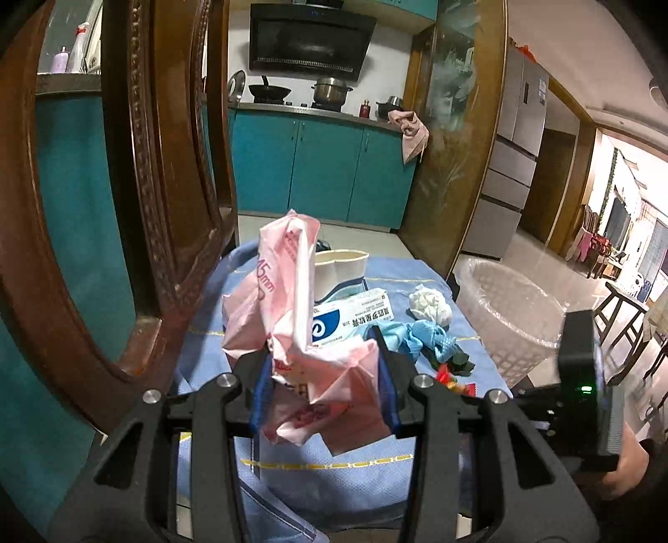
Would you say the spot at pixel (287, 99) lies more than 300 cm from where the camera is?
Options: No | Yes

No

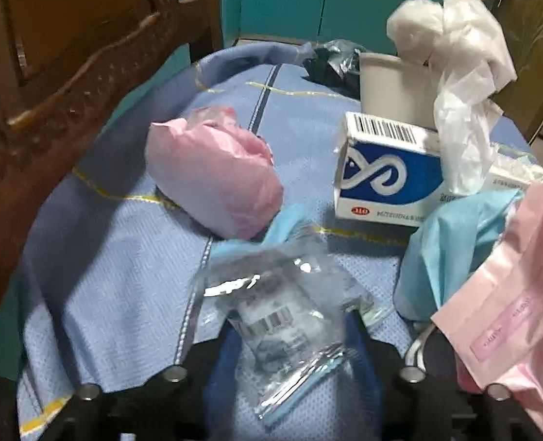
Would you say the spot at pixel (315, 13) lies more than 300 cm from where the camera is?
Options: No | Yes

No

